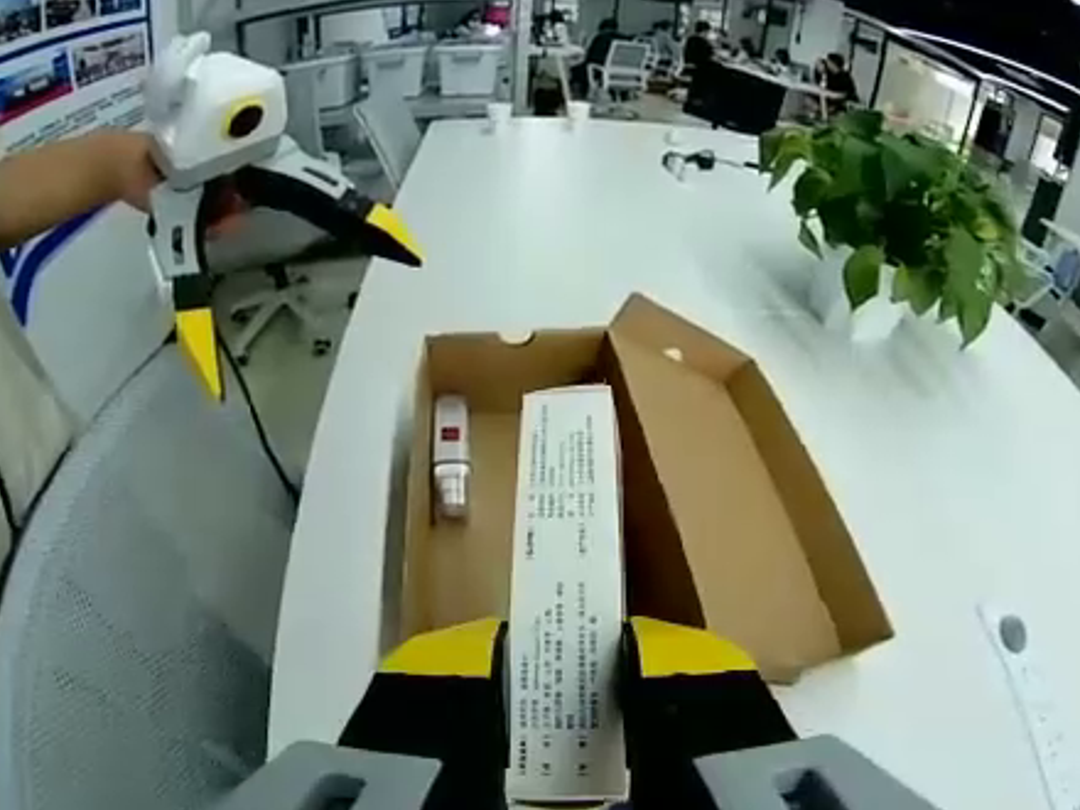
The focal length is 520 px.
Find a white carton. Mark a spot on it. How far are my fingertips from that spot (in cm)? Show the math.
Where the fingertips would meet: at (610, 606), depth ≈ 12.8 cm
White carton: at (568, 563), depth ≈ 12.3 cm
Ahead = object depth - fingertip depth = 12.3 - 12.8 = -0.5 cm
Right of the fingertips ≈ -1.1 cm
Down from the fingertips ≈ -1.4 cm
Distance = √(ahead² + right² + down²) = √((-0.5)² + (-1.1)² + (-1.4)²) = 1.8 cm
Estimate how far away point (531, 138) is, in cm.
124.0
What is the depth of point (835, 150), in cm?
48.1
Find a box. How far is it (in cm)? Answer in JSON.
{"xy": [742, 551], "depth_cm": 31.4}
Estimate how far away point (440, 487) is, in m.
0.375
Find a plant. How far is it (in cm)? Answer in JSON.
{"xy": [894, 197], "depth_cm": 45.1}
